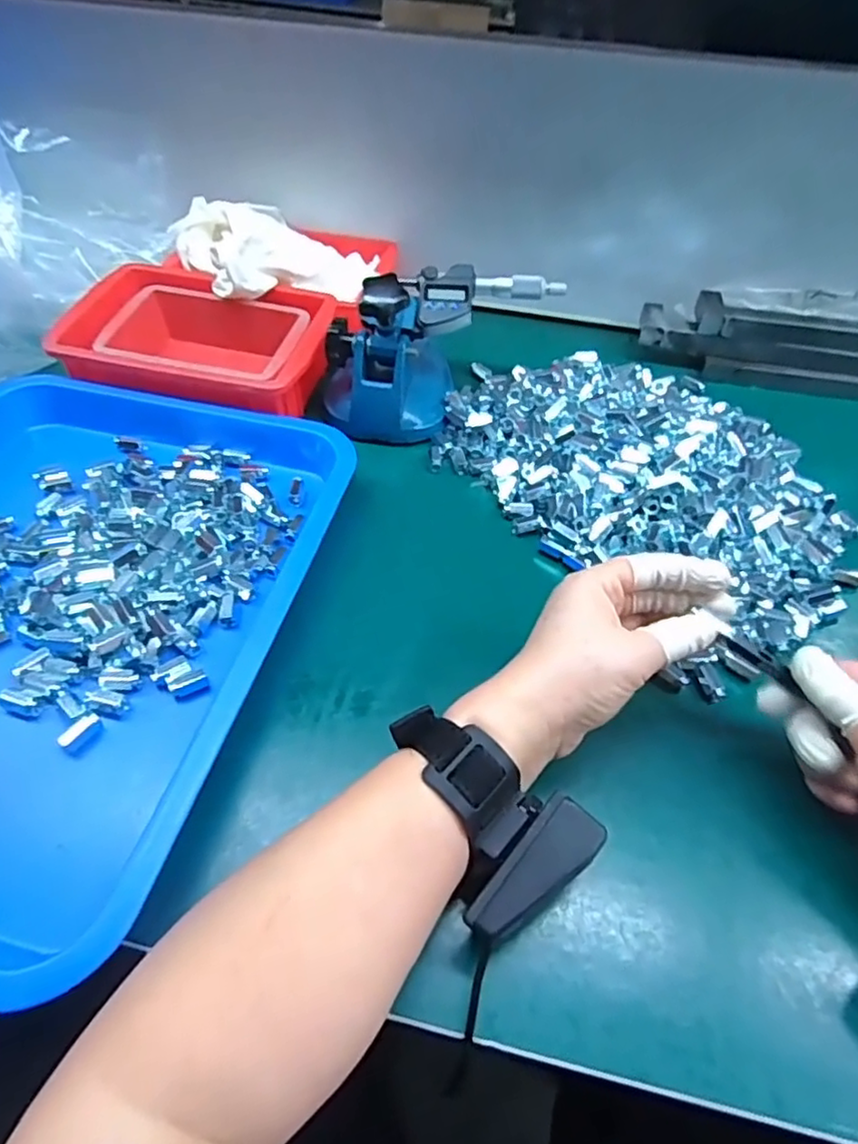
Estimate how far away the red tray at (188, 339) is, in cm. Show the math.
Edge pixels: (61, 317), (326, 363)
True size ≈ 22.8 cm
Size in the image = √((326 - 61)² + (363 - 317)²) = 269 px
Focal length ≈ 650 px
Depth = focal length × true size / size in the image = 650 × 22.8 / 269 = 55.1 cm
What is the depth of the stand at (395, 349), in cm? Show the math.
Edge pixels: (387, 274), (387, 445)
True size ≈ 13.8 cm
Size in the image = 445 - 274 = 171 px
Depth = focal length × true size / size in the image = 650 × 13.8 / 171 = 52.5 cm
